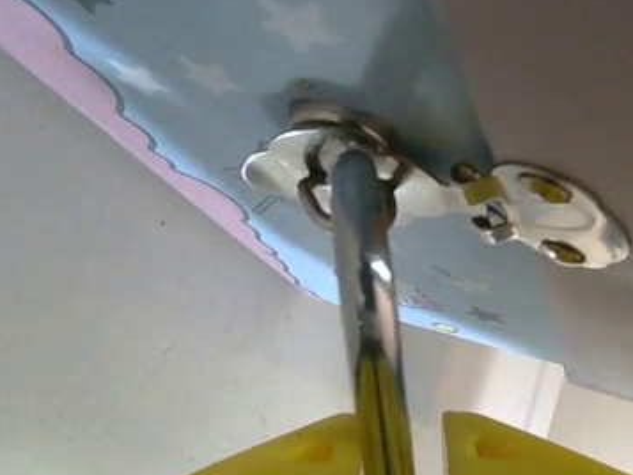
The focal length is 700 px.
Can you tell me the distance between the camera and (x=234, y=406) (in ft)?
0.521

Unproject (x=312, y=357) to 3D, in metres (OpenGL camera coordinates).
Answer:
(0.000, -0.031, -0.184)

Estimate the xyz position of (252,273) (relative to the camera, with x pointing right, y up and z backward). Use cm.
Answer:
(-1.3, -0.7, -15.1)

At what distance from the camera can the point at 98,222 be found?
4.42 inches

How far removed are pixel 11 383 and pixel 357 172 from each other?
0.224ft

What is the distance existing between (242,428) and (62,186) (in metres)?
0.080

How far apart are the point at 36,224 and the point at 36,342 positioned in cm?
1.9

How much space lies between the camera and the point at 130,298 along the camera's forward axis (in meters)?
0.123

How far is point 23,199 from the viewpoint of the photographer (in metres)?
0.100

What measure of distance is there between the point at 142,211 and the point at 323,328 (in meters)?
0.077

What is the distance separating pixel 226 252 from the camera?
141 mm

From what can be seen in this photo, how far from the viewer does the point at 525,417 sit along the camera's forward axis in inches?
18.02

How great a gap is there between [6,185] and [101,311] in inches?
1.14

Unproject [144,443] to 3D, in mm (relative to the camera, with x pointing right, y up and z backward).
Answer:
(-32, -38, -137)

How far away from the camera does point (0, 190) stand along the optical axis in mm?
97

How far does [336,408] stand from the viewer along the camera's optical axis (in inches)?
7.99

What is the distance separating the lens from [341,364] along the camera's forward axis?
0.198 metres

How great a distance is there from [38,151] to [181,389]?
0.060 metres
